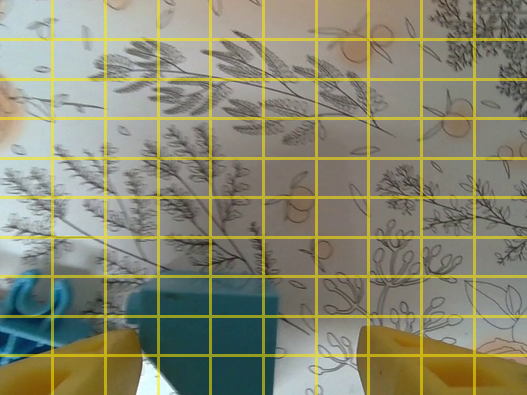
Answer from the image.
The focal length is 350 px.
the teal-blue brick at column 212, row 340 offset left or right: 0.010 m left.
